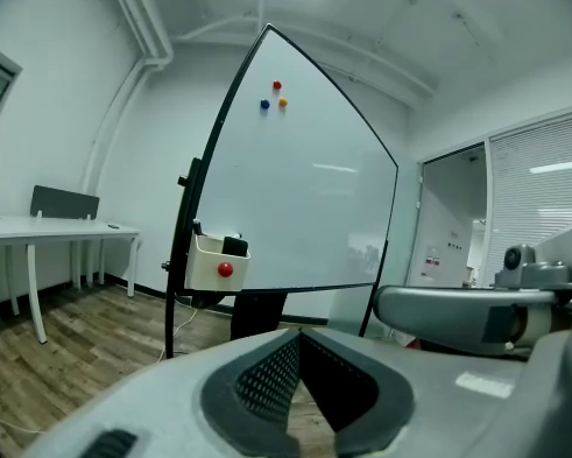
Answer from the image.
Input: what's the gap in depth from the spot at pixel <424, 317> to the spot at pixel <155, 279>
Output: 1.65 metres.
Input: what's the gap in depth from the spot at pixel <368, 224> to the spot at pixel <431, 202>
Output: 0.96 metres.
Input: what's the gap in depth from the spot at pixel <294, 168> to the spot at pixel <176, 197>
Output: 1.18 metres.
